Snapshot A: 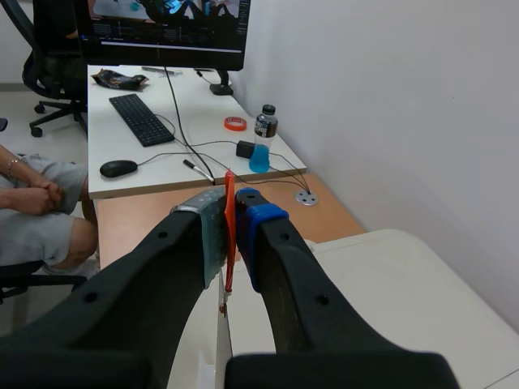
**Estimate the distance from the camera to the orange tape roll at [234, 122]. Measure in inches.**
It's roughly 50.6 inches from the lens.

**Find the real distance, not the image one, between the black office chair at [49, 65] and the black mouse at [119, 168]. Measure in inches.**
Roughly 60.6 inches.

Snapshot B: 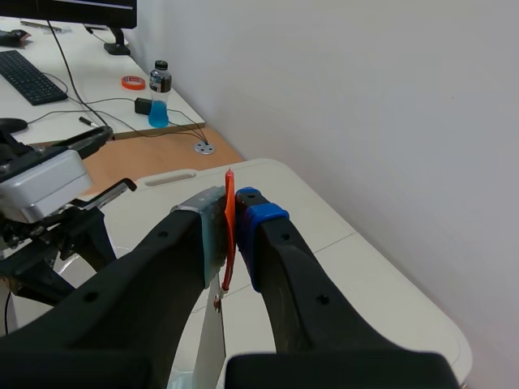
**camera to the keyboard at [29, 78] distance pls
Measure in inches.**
Approximately 43.6 inches.

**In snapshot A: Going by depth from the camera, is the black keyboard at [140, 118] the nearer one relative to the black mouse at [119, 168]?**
no

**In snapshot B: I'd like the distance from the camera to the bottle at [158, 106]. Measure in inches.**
42.9 inches or so.

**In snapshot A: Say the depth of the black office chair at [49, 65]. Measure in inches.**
Approximately 76.4 inches.

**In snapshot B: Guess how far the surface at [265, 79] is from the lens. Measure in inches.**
About 36.6 inches.

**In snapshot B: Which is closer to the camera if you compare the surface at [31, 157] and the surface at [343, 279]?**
The surface at [31, 157] sits closer.

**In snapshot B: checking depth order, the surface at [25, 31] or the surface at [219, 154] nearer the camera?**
I'd say the surface at [219, 154].

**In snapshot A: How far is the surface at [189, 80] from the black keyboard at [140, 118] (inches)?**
Around 19.9 inches, point to point.

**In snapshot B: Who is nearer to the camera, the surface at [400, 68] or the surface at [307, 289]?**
The surface at [307, 289] sits closer.

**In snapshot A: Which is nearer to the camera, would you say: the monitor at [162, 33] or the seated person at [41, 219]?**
Looks like the seated person.

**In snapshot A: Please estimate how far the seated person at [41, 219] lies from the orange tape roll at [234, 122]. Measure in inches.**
roughly 29.3 inches

